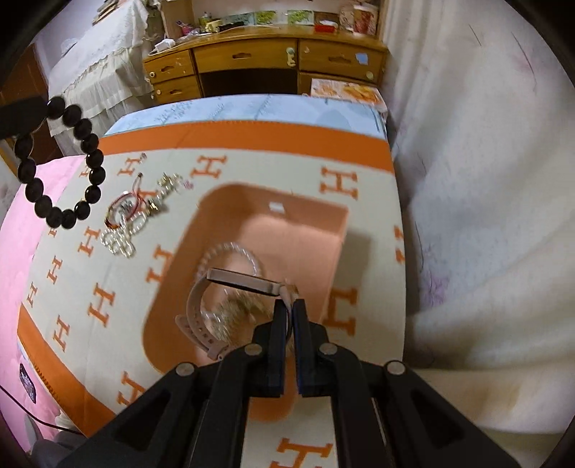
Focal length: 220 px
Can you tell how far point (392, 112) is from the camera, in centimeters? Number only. 62.8
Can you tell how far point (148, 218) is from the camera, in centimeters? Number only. 24.1
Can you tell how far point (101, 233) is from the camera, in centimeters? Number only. 23.5
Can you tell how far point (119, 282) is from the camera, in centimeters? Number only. 20.3
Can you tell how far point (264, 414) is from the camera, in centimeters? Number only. 12.3
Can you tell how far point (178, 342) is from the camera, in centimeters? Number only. 17.0
